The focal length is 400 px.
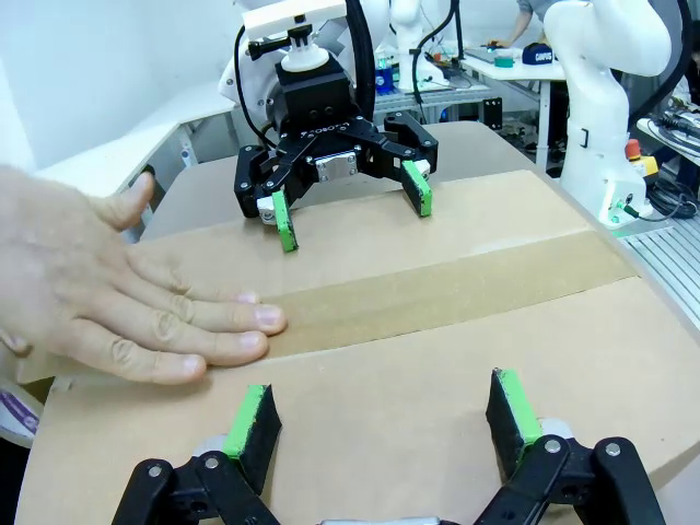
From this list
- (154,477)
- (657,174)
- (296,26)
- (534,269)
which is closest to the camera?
(154,477)

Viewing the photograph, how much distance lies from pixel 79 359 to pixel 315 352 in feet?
0.37

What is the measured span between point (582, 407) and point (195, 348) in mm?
170

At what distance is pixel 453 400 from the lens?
14.1 cm

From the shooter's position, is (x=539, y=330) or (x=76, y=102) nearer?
(x=539, y=330)

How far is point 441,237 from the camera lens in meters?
0.24

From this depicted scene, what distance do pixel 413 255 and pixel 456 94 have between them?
1462 mm

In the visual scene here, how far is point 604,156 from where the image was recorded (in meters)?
0.55

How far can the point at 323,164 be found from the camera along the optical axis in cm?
28.4

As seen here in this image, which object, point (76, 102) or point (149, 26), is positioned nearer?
point (76, 102)

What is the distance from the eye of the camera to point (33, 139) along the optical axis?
1282mm

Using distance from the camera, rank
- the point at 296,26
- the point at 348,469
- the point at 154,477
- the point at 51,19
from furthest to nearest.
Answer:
the point at 51,19
the point at 296,26
the point at 348,469
the point at 154,477

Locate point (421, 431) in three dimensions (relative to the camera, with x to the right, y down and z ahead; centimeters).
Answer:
(2.6, 5.8, 13.2)

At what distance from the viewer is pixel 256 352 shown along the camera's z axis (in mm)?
181

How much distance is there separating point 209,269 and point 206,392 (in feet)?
0.33

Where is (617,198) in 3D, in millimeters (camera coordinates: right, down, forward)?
(470, -123, 579)

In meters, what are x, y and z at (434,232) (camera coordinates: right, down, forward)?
(0.053, -0.023, 0.243)

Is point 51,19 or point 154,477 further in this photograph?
point 51,19

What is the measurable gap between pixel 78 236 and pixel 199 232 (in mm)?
133

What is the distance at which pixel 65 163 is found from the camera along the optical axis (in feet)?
3.59

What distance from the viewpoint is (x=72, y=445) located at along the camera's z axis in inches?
5.57

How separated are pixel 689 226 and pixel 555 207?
62.7cm

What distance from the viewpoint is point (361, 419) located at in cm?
14.2
